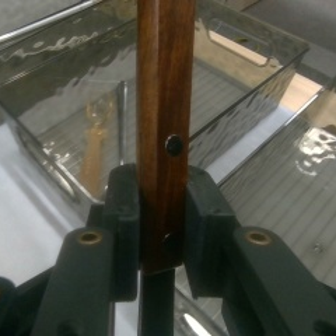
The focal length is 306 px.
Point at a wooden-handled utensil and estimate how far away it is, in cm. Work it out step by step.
Pixel: (165, 105)
Endpoints: (137, 136), (188, 136)
Span in the image = 188 − 137 = 51 px
True span ≈ 1.3 cm
Depth = focal length × true span ÷ span in the image = 306 × 1.3 ÷ 51 = 7.8 cm
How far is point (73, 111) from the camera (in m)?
0.340
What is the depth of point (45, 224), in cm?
26.6
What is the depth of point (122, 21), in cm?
37.1
